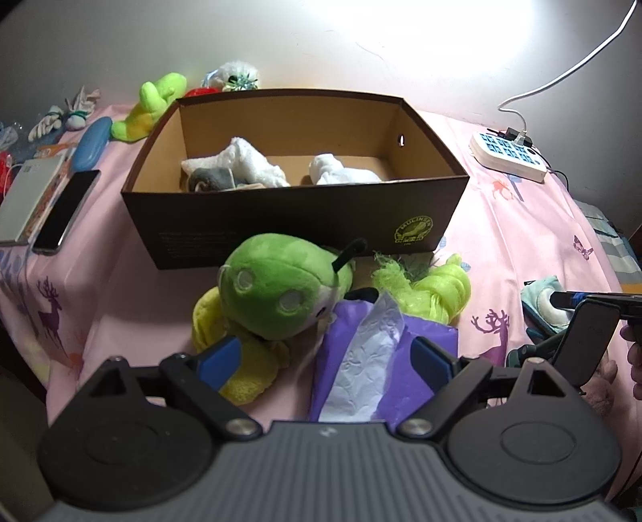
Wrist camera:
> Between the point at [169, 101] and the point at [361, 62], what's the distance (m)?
0.413 meters.
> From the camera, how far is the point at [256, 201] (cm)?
23.0 centimeters.
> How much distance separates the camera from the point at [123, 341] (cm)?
24.2 centimeters.
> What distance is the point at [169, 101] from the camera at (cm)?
47.8 centimeters.
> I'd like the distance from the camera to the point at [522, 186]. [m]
0.491 meters.
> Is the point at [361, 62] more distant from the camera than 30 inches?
No.
